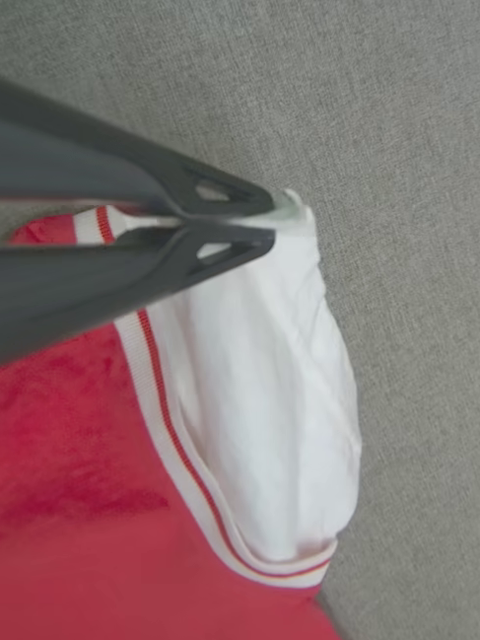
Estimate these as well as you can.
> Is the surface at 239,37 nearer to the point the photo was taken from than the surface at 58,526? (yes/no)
yes
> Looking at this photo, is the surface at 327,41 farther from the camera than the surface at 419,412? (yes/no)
no
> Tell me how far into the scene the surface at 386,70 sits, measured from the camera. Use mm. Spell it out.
one hundred seventy-nine millimetres
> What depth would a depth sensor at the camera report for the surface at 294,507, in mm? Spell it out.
one hundred sixty-three millimetres
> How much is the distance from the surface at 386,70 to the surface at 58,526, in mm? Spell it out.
two hundred twelve millimetres
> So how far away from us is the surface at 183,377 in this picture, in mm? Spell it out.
one hundred fifty-six millimetres
